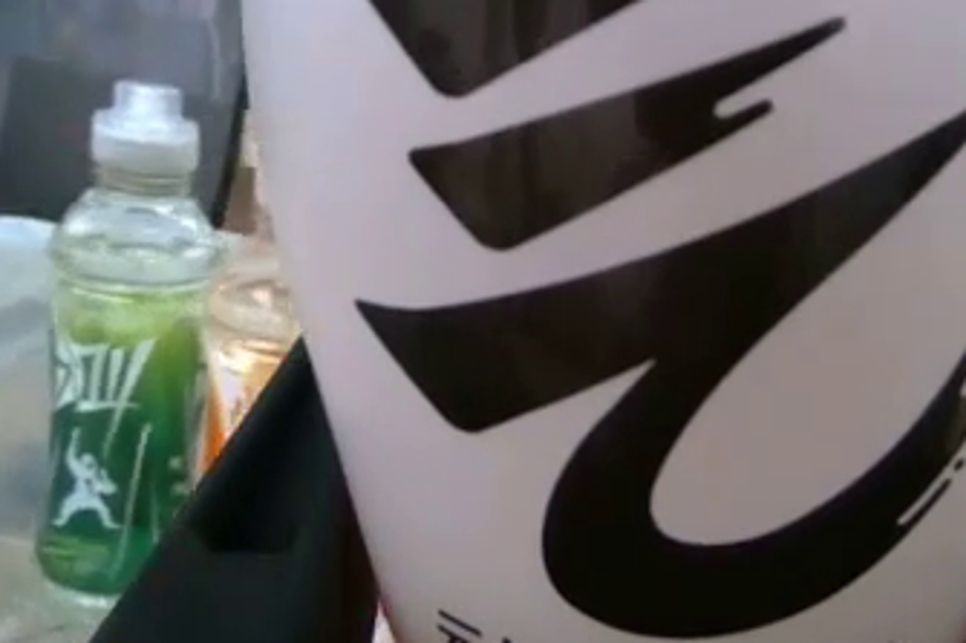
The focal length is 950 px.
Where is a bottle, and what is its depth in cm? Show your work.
Position in the image: (136, 249)
Edges: (96, 599), (154, 86)
Apparent span = √((154 - 96)² + (599 - 86)²) = 516 px
True span ≈ 22.3 cm
Depth = focal length × true span / apparent span = 950 × 22.3 / 516 = 41.1 cm
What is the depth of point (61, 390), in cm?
39.7
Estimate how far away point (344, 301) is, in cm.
6.9
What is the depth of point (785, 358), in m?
0.06
